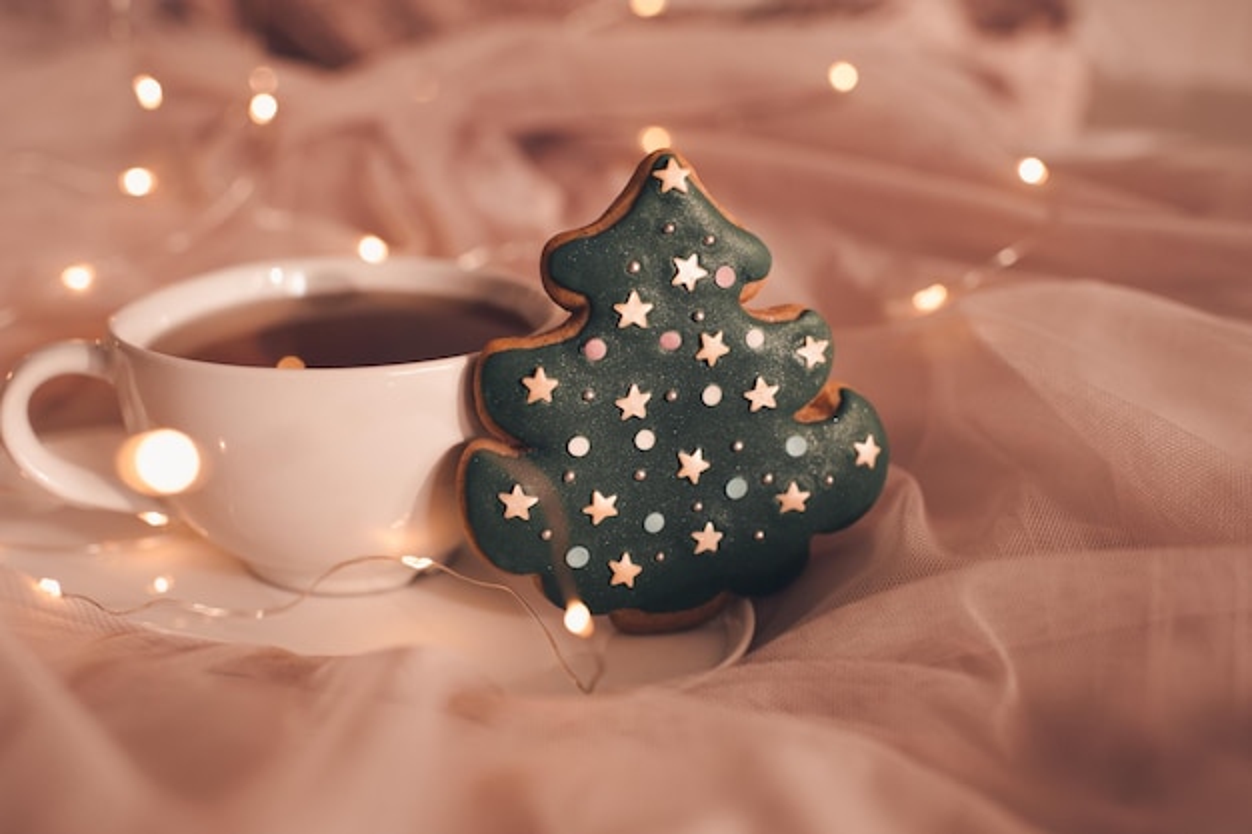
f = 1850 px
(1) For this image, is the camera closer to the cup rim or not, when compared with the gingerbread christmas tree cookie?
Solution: No
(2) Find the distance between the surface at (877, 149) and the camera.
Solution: 55.7 cm
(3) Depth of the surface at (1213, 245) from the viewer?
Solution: 47.3 cm
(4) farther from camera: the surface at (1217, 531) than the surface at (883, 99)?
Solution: No
